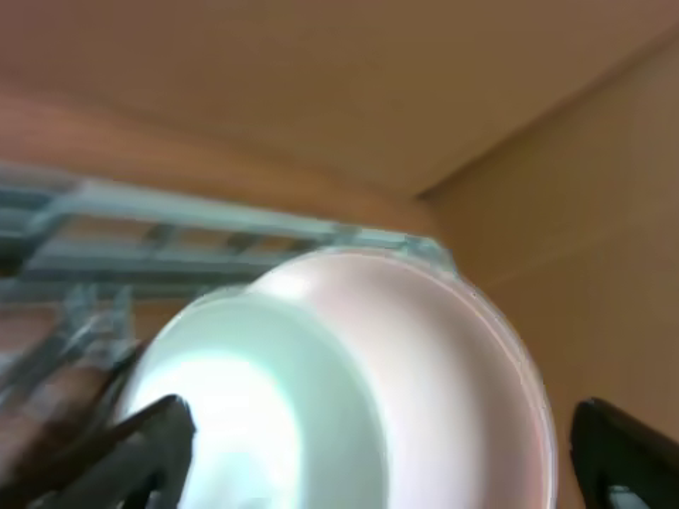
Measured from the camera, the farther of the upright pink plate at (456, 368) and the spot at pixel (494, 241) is the spot at pixel (494, 241).
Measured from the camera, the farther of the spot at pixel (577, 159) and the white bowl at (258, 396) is the spot at pixel (577, 159).
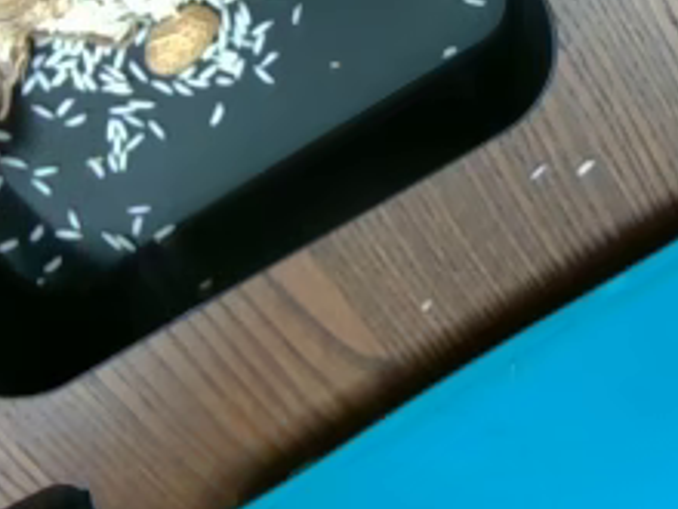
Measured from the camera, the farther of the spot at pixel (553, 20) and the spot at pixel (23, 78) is the spot at pixel (23, 78).
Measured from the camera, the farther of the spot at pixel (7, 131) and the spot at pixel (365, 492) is the spot at pixel (365, 492).
